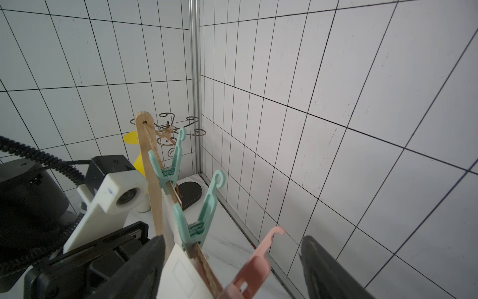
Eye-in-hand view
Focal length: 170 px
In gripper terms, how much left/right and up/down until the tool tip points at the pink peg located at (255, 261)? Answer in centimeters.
1.3 centimetres right, then 0.8 centimetres down
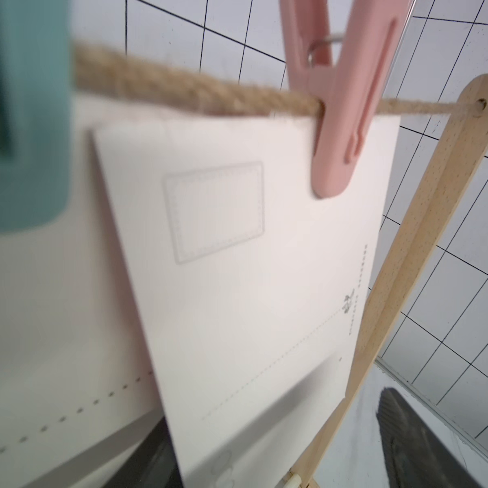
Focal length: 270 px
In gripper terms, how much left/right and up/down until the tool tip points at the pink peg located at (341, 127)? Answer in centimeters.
1.4 centimetres right, then 8.2 centimetres up
